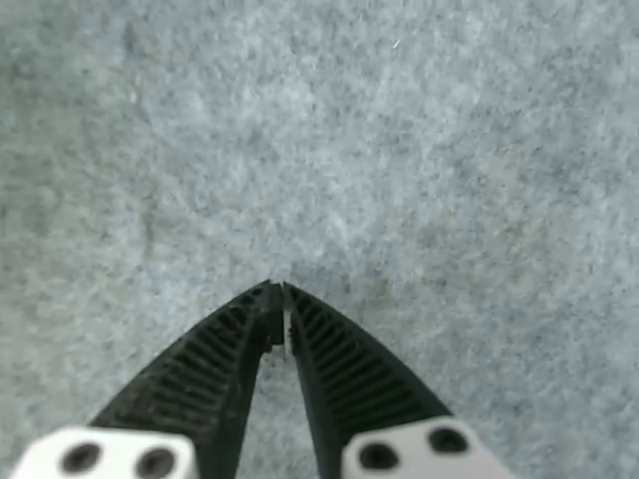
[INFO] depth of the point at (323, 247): 13.3 cm.
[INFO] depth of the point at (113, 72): 11.8 cm.
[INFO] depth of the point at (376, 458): 7.6 cm.
